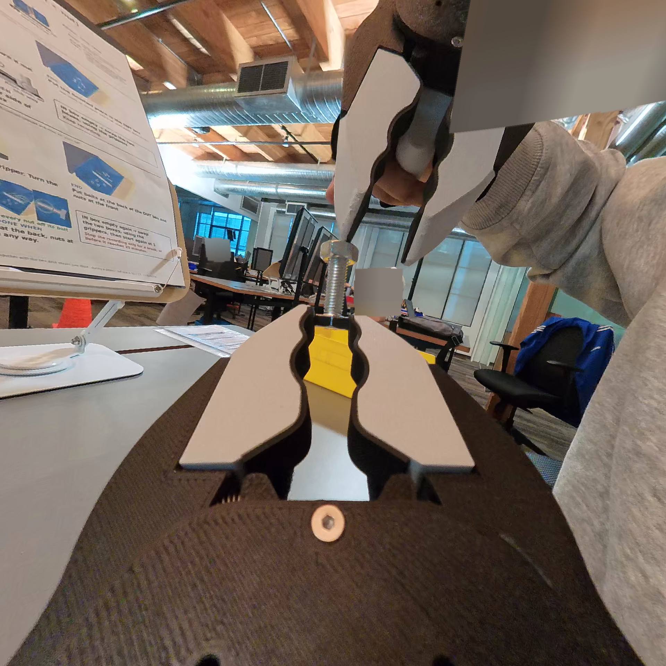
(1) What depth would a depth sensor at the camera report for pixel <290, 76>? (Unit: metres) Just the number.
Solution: 2.57
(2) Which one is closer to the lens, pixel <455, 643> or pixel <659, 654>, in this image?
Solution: pixel <455, 643>
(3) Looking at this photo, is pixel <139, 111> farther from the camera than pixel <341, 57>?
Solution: no
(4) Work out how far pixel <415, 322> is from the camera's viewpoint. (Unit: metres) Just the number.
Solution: 1.80
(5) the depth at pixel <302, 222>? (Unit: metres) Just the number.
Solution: 1.22
